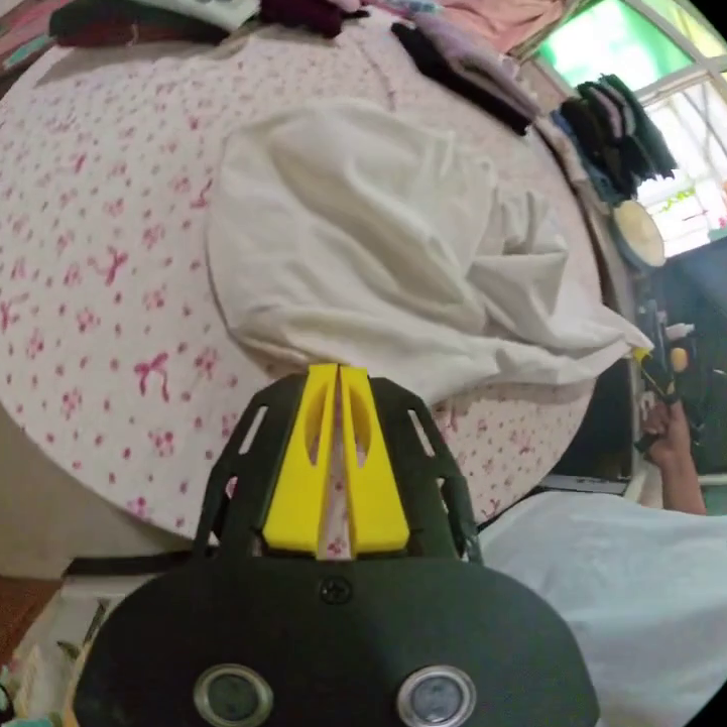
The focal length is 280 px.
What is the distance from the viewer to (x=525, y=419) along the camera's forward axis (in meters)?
0.310

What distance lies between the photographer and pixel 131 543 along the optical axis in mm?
122

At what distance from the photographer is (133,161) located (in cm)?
14.7

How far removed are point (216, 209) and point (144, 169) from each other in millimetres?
80

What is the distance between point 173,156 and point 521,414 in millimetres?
439

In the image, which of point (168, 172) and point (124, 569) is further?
point (168, 172)

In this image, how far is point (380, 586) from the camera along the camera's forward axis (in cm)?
4.6

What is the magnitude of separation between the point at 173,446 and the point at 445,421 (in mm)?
216

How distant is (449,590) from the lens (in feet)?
0.149

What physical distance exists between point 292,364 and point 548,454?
354mm

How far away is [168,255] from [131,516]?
0.179m

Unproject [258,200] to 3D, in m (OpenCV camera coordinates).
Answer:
(-0.079, -0.128, 0.190)

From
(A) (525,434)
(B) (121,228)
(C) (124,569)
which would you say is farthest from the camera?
(A) (525,434)

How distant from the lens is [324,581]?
0.046m

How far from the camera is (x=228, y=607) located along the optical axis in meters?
0.038

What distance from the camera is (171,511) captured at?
0.138 metres

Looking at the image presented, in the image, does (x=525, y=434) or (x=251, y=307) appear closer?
(x=251, y=307)

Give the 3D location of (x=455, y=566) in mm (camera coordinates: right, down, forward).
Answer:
(21, 43, 50)

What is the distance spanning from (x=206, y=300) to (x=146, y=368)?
60 mm

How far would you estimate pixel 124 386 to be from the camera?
136mm

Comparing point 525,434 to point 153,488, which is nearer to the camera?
point 153,488

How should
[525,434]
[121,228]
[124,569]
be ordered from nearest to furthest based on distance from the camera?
[124,569]
[121,228]
[525,434]

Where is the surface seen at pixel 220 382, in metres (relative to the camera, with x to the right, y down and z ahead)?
(-0.092, 0.012, 0.167)
